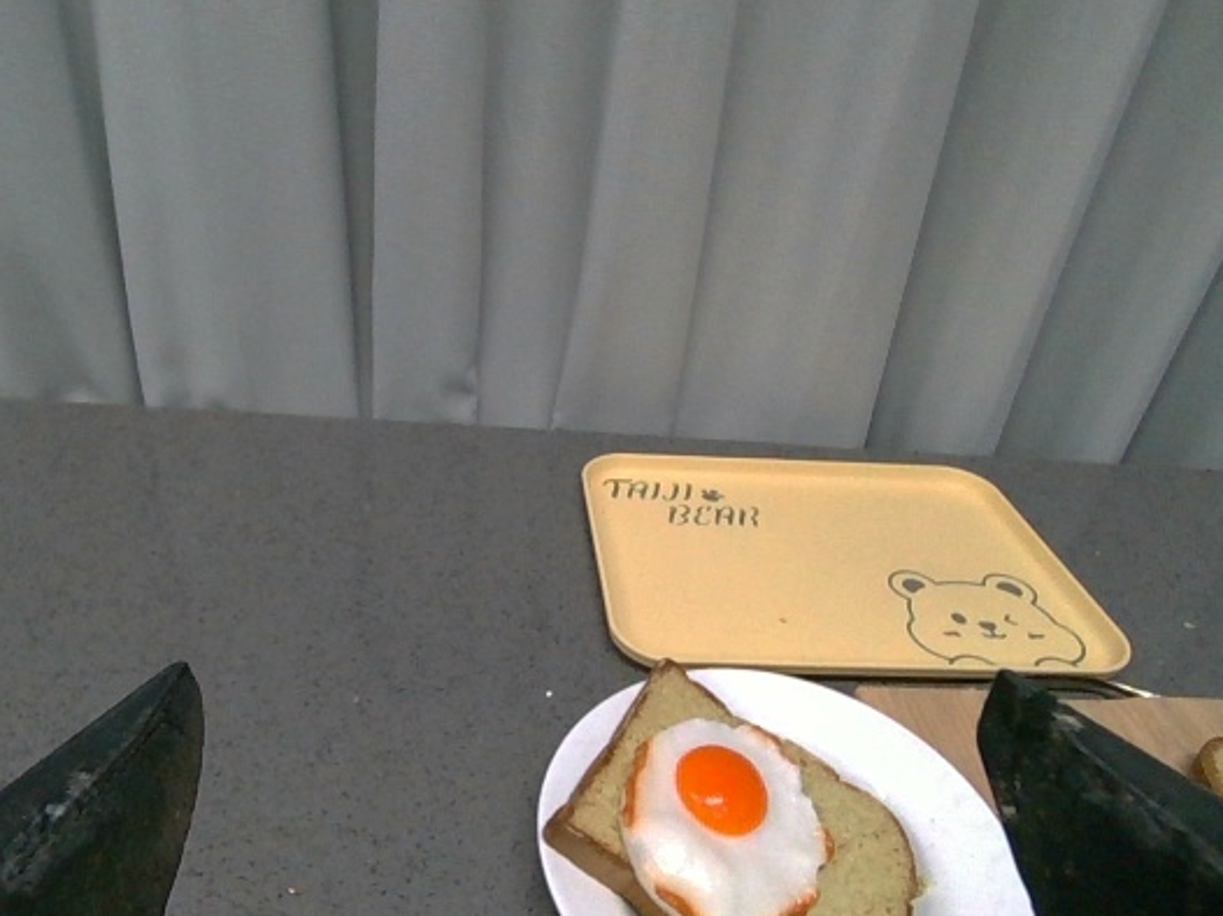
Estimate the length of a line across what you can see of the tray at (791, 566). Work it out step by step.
Actual size ≈ 31.4 cm
Opposite edges: (597, 558), (1074, 577)
Size in the image = √((1074 - 597)² + (577 - 558)²) = 477 px
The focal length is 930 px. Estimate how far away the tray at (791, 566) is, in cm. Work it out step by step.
Depth = focal length × actual size / size in the image = 930 × 31.4 / 477 = 61.2 cm
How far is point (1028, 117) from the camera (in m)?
0.620
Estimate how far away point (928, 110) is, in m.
0.609
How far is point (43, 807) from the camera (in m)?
0.073
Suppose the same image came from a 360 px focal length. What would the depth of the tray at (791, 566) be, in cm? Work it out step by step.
Depth = focal length × actual size / size in the image = 360 × 31.4 / 477 = 23.7 cm
